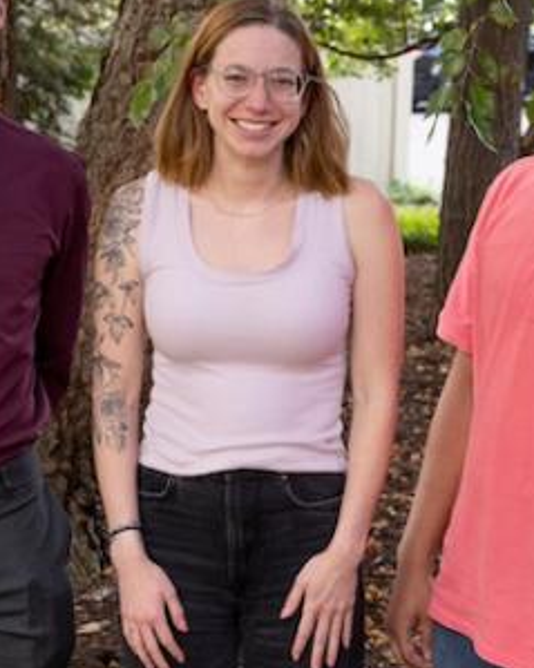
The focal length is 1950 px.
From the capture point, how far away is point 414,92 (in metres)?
27.9

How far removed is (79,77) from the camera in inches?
450

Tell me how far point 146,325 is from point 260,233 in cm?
25

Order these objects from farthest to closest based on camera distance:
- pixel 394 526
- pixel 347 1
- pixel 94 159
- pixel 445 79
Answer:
1. pixel 347 1
2. pixel 394 526
3. pixel 94 159
4. pixel 445 79

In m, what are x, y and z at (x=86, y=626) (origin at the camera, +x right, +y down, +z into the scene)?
(-0.55, 0.88, 5.84)

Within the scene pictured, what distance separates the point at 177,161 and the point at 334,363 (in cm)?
44

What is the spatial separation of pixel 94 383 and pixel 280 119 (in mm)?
557

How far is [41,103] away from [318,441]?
8.23 meters

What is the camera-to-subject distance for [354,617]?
3.27m

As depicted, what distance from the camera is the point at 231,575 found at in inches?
128

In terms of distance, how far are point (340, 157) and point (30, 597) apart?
35.8 inches

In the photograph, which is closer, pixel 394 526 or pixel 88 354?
pixel 88 354

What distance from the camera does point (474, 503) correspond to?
325 cm

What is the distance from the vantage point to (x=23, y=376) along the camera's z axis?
129 inches

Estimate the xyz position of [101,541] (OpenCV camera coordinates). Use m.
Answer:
(-0.53, 0.66, 6.16)

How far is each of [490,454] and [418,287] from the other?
9015 mm

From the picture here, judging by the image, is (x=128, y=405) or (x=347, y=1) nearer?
(x=128, y=405)

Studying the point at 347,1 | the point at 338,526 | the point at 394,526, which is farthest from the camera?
the point at 347,1

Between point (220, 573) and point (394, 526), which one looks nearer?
point (220, 573)

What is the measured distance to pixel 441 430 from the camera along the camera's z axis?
11.1 ft

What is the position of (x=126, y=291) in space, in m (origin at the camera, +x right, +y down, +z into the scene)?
(-0.24, -0.07, 3.30)

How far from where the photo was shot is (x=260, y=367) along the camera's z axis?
10.5ft

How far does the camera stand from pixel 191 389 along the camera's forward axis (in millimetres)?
3244
